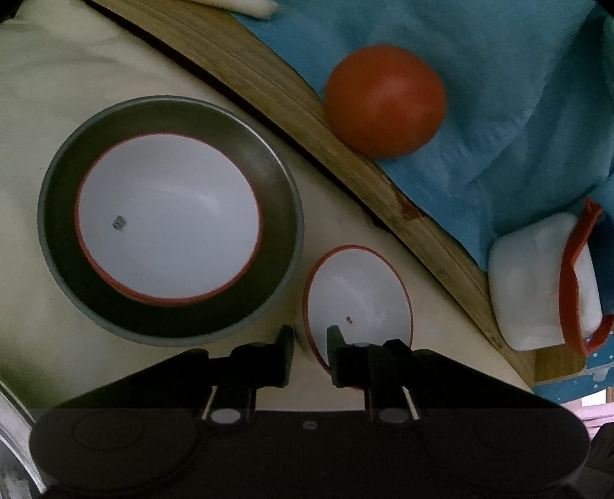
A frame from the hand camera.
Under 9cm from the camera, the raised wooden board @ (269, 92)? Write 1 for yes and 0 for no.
0

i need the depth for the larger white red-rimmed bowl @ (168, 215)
13.2cm.

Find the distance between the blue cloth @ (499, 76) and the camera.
11.6cm.

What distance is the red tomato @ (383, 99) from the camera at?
11.9cm.

